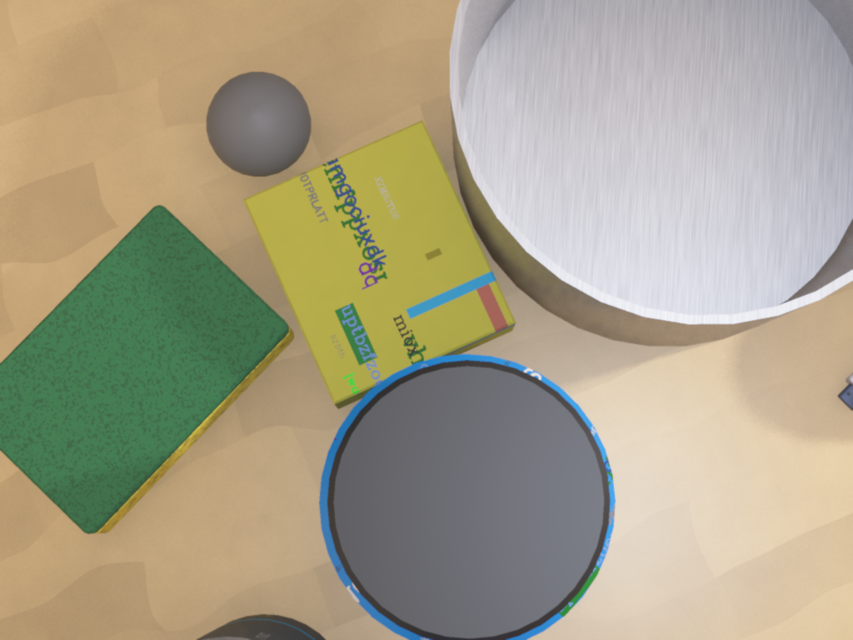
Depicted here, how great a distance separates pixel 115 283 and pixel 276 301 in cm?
6.4

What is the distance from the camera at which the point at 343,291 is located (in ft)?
1.953

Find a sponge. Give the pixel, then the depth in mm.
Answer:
(132, 371), 592 mm

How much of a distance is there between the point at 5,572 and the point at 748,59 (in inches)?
13.73

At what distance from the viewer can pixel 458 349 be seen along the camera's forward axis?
59.8 centimetres

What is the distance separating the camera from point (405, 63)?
0.635m

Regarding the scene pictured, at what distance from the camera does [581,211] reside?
624 mm

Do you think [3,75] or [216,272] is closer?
[216,272]

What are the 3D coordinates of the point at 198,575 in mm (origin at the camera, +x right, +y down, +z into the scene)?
(-87, 97, 612)

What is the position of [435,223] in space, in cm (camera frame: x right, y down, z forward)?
(0.3, -3.6, 59.8)

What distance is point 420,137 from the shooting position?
60.2 centimetres

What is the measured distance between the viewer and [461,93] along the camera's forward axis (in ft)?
1.977

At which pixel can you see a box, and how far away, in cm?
[379, 262], 59.7 cm

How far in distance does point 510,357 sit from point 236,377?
107 millimetres

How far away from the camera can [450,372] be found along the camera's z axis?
0.469 m

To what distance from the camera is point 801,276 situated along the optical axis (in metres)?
0.621

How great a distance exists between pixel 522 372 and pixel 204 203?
0.205 metres
